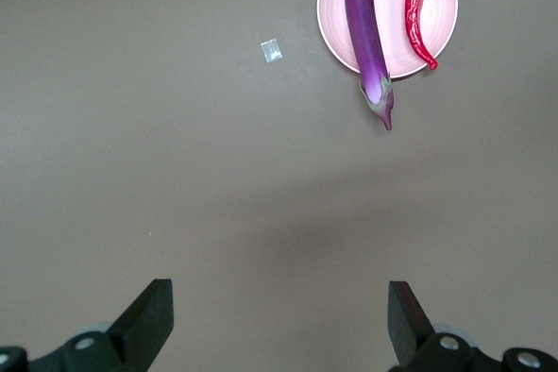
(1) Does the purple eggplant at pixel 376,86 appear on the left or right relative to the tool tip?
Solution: My answer: right.
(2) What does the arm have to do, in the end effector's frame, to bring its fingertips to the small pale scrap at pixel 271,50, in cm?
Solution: You'd move 4.1 cm to the left, 17.6 cm up and 40.0 cm forward.
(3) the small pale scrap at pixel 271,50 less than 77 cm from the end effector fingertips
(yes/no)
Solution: Yes
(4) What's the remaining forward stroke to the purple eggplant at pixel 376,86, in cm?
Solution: 33.2 cm.
